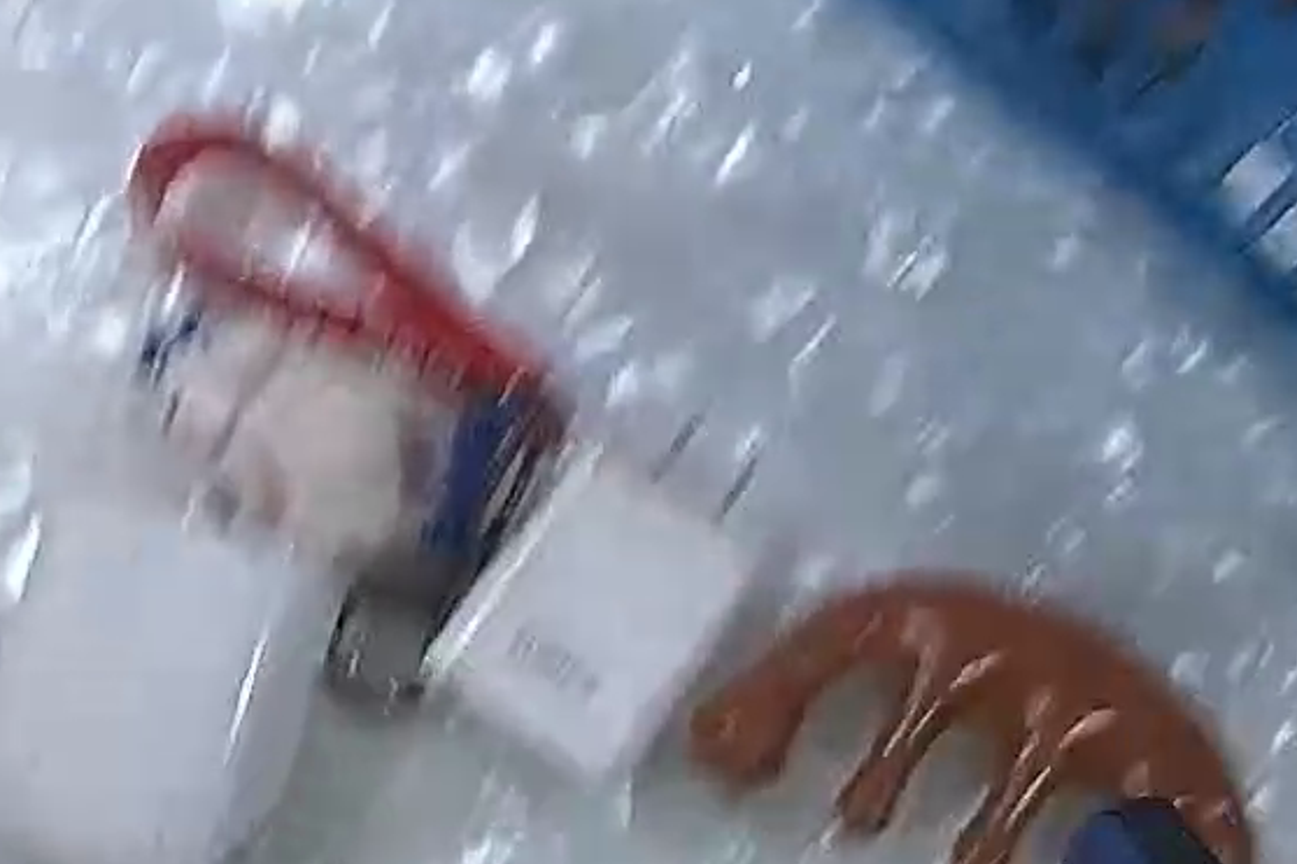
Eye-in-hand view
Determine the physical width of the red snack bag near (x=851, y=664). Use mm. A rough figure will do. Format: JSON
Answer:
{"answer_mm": null}
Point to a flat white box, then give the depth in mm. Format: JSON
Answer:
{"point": [597, 636], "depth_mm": 223}
